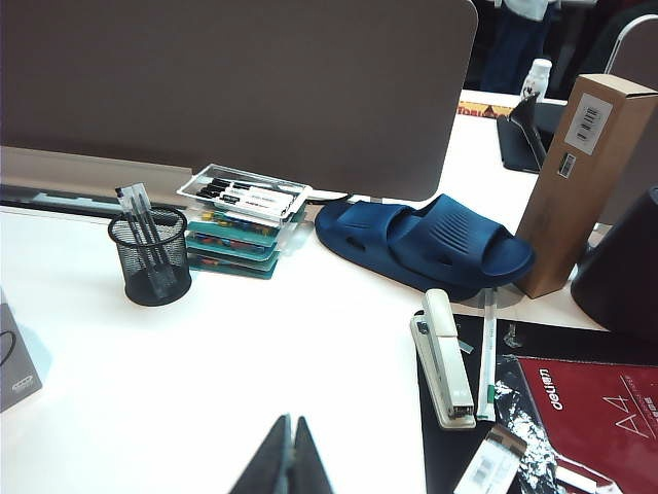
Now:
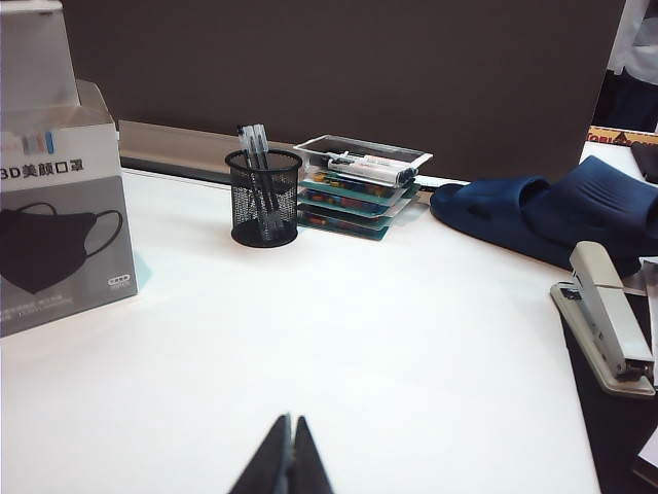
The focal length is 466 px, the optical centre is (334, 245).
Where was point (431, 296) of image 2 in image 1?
[313, 344]
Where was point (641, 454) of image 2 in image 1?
[456, 489]
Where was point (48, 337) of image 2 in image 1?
out of view
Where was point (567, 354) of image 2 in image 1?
[417, 388]
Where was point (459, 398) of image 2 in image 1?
[332, 456]
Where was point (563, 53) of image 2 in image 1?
[423, 86]
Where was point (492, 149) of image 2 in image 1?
[368, 167]
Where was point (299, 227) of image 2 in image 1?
[193, 272]
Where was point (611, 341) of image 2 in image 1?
[445, 387]
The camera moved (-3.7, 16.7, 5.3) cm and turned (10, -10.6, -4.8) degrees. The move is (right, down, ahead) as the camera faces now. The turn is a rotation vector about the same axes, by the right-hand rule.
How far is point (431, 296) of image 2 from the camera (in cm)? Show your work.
Same point in image 1: (313, 344)
Lens distortion: small
Corrected for the turn = (313, 344) rotated by (-10, 10.6, 4.8) degrees = (389, 436)
Shift in y = 436 - 296 = 140 px
Pixels from centre = 436 - 245 = 191 px
Depth = (focal length × move down - pixels from centre × move ahead) / shift = (466 × 16.7 - 191 × 5.3) / 140 = (7782.2 - 1012.3) / 140 = 6769.9 / 140 = 48.4 cm
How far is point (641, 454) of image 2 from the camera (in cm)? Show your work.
Same point in image 1: (456, 489)
Lens distortion: small
Corrected for the turn = (456, 489) rotated by (-10, 10.6, 4.8) degrees = (547, 644)
Shift in y = 644 - 454 = 190 px
Pixels from centre = 644 - 245 = 399 px
Depth = (focal length × move down - pixels from centre × move ahead) / shift = (466 × 16.7 - 399 × 5.3) / 190 = (7782.2 - 2114.7) / 190 = 5667.5 / 190 = 29.8 cm
